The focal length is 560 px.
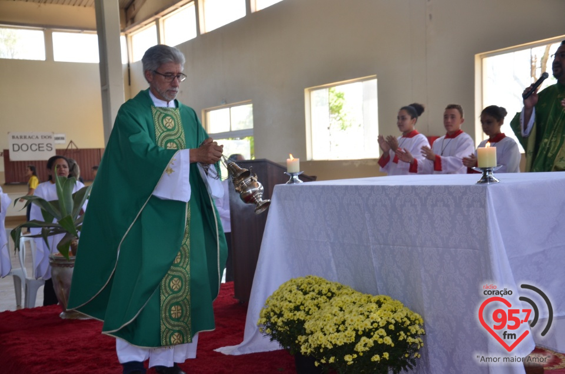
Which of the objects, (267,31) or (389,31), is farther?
(267,31)

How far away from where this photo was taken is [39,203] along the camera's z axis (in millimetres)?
3701

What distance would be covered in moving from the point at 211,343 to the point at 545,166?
7.18 feet

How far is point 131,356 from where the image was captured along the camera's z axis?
8.21ft

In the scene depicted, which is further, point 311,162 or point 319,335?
point 311,162

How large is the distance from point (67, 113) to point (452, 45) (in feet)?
35.2

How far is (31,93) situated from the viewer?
13742mm

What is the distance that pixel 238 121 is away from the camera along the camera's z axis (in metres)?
10.9

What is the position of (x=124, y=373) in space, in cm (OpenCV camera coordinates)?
(-72, 84, 253)

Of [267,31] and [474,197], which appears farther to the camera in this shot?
[267,31]

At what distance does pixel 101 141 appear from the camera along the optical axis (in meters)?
15.1

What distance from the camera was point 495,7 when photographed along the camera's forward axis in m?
6.13

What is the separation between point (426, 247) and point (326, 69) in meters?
6.78

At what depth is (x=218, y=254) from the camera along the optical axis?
2725mm

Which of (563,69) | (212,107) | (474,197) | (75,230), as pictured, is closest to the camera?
(474,197)

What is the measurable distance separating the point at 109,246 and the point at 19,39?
12.8 meters

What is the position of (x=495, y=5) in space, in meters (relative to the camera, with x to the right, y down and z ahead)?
(2.34, -2.00, 6.14)

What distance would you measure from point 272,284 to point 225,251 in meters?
0.29

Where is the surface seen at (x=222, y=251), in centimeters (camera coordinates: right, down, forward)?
(-30, 32, 276)

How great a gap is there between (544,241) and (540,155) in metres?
1.46

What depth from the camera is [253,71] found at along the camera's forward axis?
10.1 metres

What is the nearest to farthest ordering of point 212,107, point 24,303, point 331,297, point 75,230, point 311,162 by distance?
point 331,297
point 75,230
point 24,303
point 311,162
point 212,107

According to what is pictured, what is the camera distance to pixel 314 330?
213 cm
